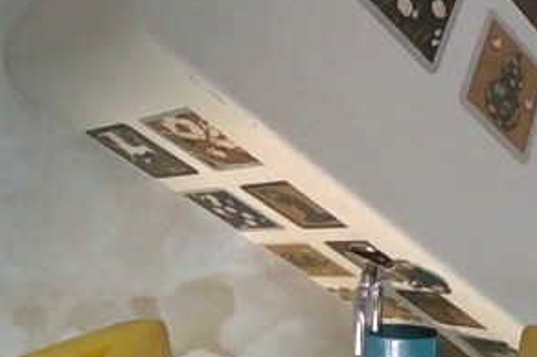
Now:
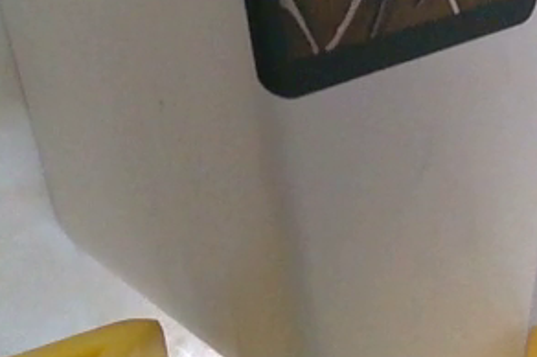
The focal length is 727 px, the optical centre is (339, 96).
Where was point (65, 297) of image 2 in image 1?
out of view
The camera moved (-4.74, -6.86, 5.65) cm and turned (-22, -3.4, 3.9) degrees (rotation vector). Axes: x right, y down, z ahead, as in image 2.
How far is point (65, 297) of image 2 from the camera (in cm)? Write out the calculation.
In image 1: out of view, so can't triangulate
Estimated depth ≈ 14.1 cm
